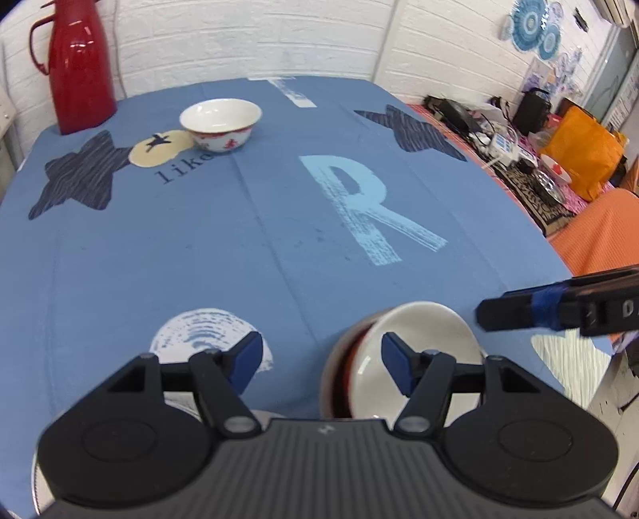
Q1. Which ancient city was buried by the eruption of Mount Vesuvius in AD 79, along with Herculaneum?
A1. Pompeii was buried by that eruption.

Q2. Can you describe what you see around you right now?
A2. I'm looking across a table covered with a blue cloth printed with stars, a letter R and other shapes. There are bowls on it, one near the far side and others close to my gripper, and a red jug stands at the back left. Behind the table are white brick walls, with decorative plates hanging on the right and a cluttered surface below them.

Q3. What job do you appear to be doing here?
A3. I seem to be handling bowls on the table, perhaps stacking or clearing them.

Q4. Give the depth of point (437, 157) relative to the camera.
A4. Approximately 50.3 centimetres.

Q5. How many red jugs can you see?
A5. Just one.

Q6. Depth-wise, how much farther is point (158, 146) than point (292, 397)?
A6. Approximately 15.7 centimetres.

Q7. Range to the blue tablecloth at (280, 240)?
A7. Approximately 30.7 centimetres.

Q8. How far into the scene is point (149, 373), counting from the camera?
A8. Approximately 7.7 centimetres.

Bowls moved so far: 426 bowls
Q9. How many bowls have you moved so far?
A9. I've moved 426 bowls so far.

